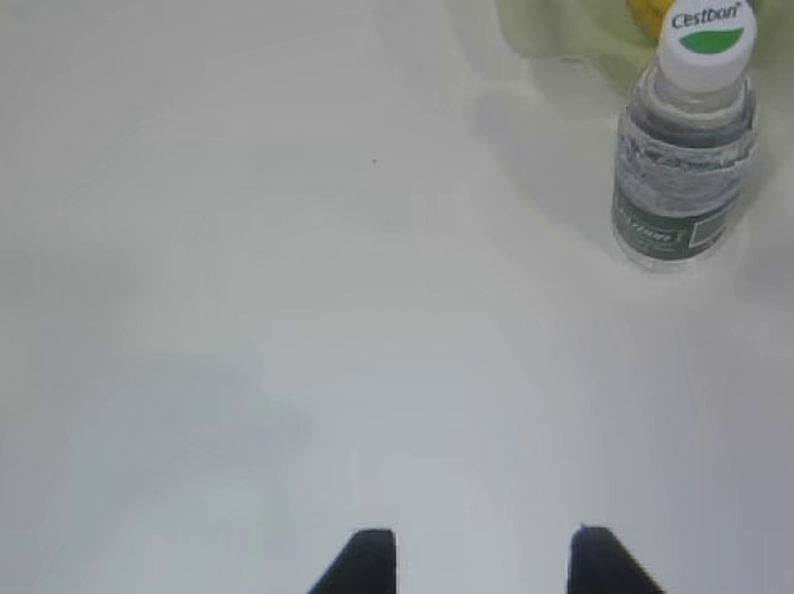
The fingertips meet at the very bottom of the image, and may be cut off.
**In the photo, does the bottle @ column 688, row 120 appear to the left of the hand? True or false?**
False.

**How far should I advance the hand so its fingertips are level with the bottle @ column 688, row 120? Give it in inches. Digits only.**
8.9

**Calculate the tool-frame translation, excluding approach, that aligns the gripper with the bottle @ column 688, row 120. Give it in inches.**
3.2 to the right, then 2.0 up

